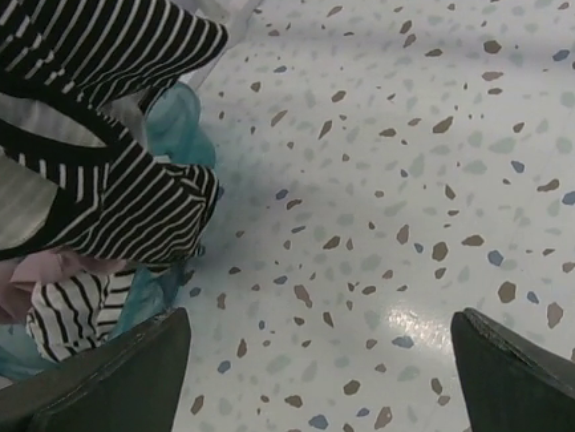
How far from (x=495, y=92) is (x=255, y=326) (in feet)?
1.101

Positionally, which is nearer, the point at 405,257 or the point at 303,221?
the point at 405,257

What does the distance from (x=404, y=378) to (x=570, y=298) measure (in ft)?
0.487

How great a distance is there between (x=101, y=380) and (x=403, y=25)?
0.609m

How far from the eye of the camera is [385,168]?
1.767ft

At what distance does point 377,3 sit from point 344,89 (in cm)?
13.0

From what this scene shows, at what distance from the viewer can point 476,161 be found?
1.613 feet

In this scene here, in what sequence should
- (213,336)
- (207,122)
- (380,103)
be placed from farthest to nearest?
(207,122), (380,103), (213,336)

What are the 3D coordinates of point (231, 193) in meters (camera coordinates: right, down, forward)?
(-0.065, -0.026, 0.630)

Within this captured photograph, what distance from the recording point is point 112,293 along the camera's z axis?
1.922ft

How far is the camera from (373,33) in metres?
0.638

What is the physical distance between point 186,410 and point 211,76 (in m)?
0.455

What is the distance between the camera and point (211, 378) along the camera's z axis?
0.523 m

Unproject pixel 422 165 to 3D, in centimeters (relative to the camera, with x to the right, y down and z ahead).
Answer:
(13.5, -5.0, 51.8)

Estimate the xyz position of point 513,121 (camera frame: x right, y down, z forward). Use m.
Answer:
(0.216, -0.090, 0.492)

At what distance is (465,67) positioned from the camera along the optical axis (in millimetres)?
548

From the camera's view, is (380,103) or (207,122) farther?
(207,122)

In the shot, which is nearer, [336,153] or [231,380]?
[231,380]

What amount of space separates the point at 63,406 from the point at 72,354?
0.544 meters

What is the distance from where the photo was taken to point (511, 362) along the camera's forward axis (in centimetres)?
9.7

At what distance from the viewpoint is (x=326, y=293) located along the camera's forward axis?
50.4 centimetres

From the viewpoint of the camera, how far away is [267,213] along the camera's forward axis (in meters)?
0.588

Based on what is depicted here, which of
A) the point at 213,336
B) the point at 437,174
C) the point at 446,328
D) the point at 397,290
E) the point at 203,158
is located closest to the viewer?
the point at 446,328
